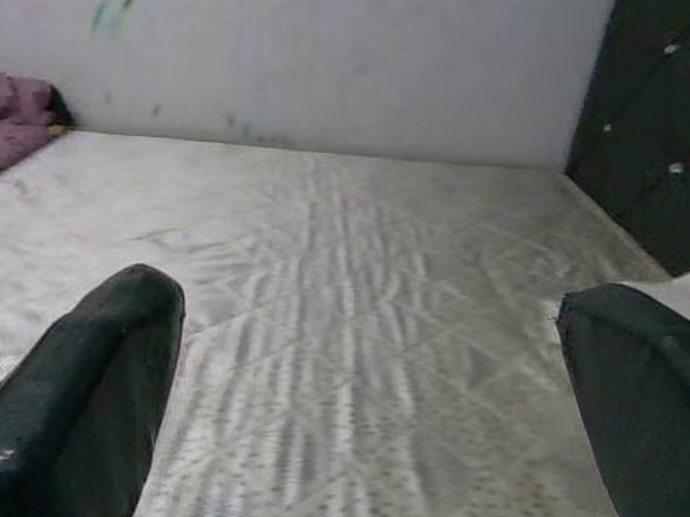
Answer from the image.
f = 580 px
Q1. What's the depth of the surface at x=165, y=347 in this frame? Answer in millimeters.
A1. 90

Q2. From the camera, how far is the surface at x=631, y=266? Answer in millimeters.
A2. 1068

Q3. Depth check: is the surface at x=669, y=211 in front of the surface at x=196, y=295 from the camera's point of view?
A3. No.

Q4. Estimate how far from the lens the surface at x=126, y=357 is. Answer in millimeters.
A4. 73

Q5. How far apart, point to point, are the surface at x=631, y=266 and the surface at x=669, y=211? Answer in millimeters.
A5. 117

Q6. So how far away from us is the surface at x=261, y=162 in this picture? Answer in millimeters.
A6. 1361

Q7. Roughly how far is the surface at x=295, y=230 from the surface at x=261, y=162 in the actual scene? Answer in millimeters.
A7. 365

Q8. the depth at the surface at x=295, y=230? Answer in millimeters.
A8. 1060

